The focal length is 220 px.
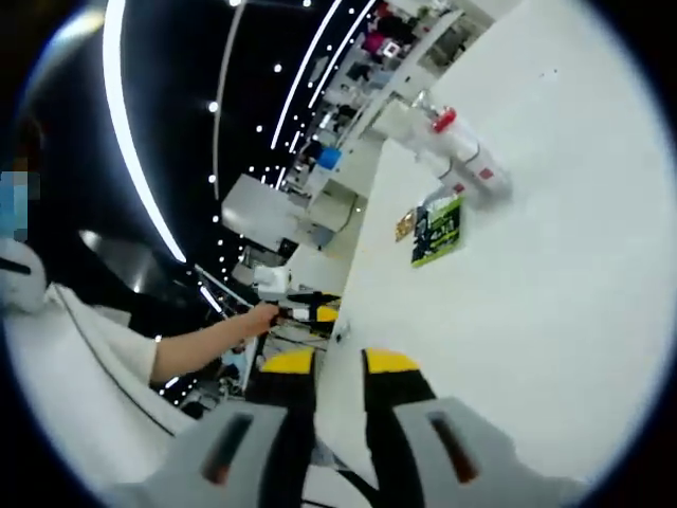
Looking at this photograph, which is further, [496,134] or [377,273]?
[377,273]

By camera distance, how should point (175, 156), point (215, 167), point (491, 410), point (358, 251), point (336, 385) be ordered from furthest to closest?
point (215, 167), point (175, 156), point (358, 251), point (336, 385), point (491, 410)

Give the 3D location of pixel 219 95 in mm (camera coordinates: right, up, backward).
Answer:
(-1585, 2054, -2055)

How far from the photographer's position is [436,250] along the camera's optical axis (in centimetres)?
32.9

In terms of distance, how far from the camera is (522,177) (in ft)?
0.682

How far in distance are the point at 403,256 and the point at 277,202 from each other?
4.591 m

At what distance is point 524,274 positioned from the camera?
0.172 metres

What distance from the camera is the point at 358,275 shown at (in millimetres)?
586

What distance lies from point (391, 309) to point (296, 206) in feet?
13.266

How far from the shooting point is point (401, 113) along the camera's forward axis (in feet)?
0.743

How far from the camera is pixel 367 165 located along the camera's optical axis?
8.622ft

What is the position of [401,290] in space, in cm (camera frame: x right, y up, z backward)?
(10.9, -6.9, -38.0)

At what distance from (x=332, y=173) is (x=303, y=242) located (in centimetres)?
206.0

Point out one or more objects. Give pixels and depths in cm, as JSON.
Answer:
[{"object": "bottles", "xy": [460, 159], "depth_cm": 21.8}, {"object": "green packet", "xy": [436, 231], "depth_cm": 34.9}, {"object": "table", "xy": [529, 286], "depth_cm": 16.1}]

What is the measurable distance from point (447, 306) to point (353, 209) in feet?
12.266

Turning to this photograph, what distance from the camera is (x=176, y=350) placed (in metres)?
0.357

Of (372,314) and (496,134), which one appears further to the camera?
(372,314)

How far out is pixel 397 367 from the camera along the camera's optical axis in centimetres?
8.7
